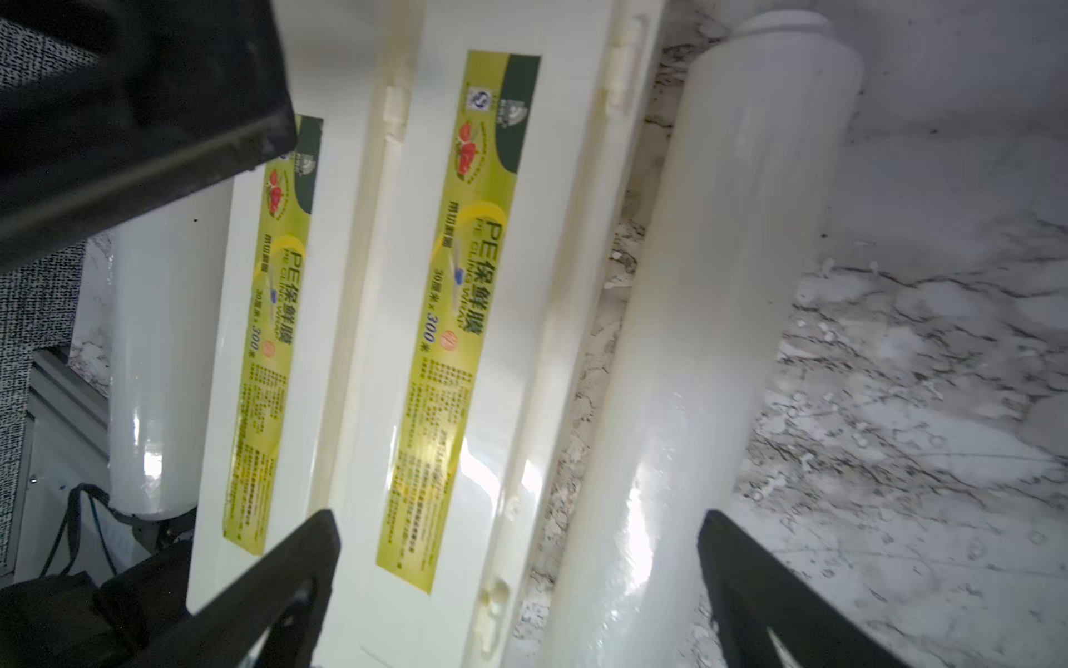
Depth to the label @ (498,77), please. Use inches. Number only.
5.5

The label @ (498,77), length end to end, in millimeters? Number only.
208

